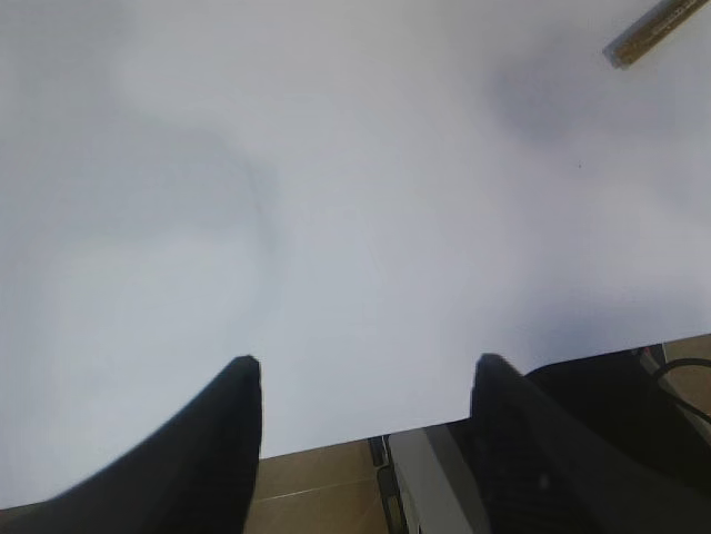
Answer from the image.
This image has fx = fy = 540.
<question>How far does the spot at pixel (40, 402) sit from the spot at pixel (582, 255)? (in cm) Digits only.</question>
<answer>35</answer>
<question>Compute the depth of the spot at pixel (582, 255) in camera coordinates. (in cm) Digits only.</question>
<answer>34</answer>
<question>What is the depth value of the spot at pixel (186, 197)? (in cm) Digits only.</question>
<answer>33</answer>
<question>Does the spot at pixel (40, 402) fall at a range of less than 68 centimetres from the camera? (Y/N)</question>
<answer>Y.</answer>
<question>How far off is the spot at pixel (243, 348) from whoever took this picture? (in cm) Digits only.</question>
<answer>34</answer>
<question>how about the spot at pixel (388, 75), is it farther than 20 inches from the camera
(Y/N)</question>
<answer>N.</answer>
